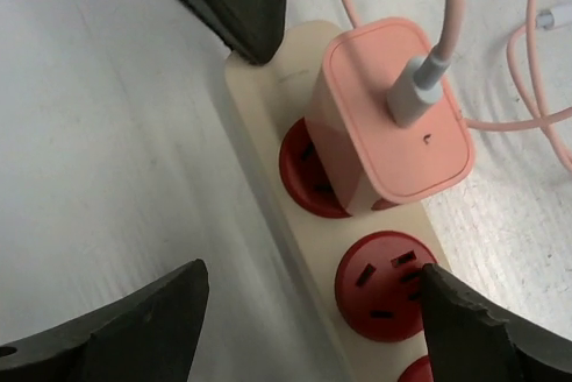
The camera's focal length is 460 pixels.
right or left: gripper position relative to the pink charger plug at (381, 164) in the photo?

left

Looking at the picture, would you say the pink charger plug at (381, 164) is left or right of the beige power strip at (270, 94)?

right

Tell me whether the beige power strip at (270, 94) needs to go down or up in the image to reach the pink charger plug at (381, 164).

down

